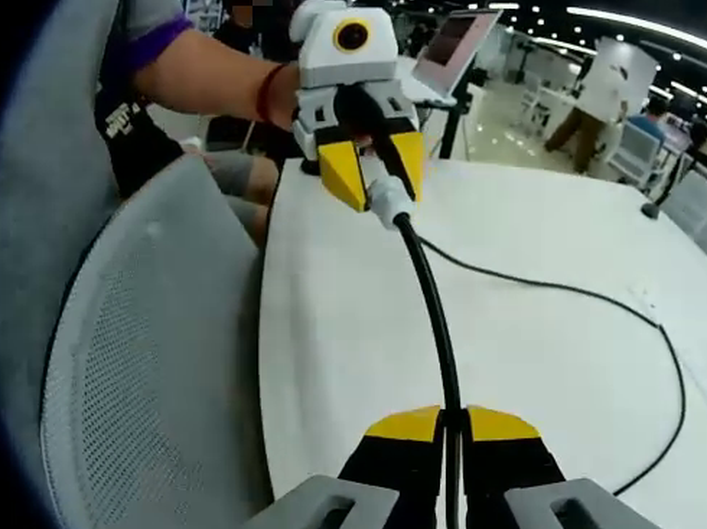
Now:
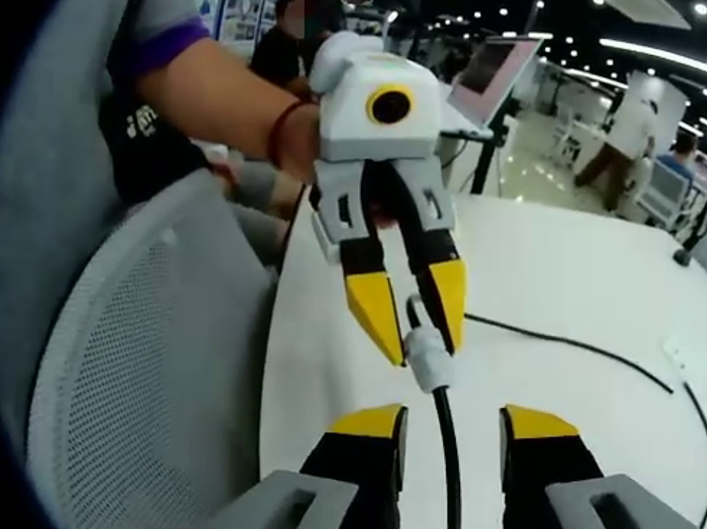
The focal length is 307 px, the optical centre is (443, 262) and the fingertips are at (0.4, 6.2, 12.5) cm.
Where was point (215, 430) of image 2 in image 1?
[218, 415]
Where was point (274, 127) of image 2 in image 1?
[262, 86]
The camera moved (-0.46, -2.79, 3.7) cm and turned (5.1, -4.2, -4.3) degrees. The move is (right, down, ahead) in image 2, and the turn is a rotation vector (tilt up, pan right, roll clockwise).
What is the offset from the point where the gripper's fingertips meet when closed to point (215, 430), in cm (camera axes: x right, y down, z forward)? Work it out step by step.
In image 1: (218, 415)
Lens distortion: too large to triangulate
Depth by eye ≈ 17.3 cm
Right of the camera ≈ -19.0 cm
Down from the camera ≈ 14.0 cm
From the fingertips = (right, down, depth) − fingertips = (-19.0, 14.0, 17.3) − (0.4, 6.2, 12.5) = (-19.4, 7.8, 4.8) cm
Between the fingers? no
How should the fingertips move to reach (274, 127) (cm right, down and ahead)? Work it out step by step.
In image 1: (262, 86)
Lens distortion: too large to triangulate
Depth by eye ≈ 21.9 cm
Right of the camera ≈ -14.7 cm
Down from the camera ≈ -11.8 cm
From the fingertips = (right, down, depth) − fingertips = (-14.7, -11.8, 21.9) − (0.4, 6.2, 12.5) = (-15.1, -18.0, 9.4) cm
Between the fingers? no
